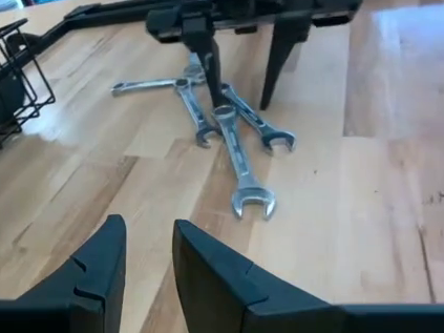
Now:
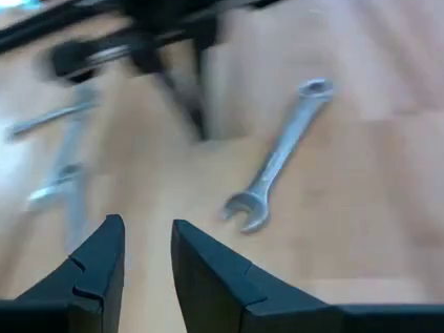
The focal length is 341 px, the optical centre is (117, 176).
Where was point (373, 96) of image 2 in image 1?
out of view
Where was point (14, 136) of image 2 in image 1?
[115, 94]
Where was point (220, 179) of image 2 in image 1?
[334, 169]
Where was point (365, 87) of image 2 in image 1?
out of view
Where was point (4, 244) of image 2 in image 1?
[102, 178]
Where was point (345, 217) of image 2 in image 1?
out of view
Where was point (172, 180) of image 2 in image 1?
[283, 160]
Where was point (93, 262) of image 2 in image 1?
on the gripper
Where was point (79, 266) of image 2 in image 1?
on the gripper
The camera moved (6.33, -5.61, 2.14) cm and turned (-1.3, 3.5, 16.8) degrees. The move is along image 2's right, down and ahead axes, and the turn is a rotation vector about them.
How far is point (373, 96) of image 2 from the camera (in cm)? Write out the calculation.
Same point in image 1: out of view, so can't triangulate
Depth by eye ≈ 22.1 cm
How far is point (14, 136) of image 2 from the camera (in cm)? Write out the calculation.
Same point in image 1: (115, 94)
Lens distortion: small
With the camera's turn undone = (115, 94) rotated by (1.3, -3.5, -16.8) degrees = (69, 93)
Shift in x = 69 - 14 = 55 px
Pixels from centre = 69 - 117 = -48 px
Depth = (focal length × move right - pixels from centre × move ahead) / shift = (341 × 6.33 - (-48) × 2.14) / 55 = (2158.53 - (-102.72)) / 55 = 2261.25 / 55 = 41.1 cm
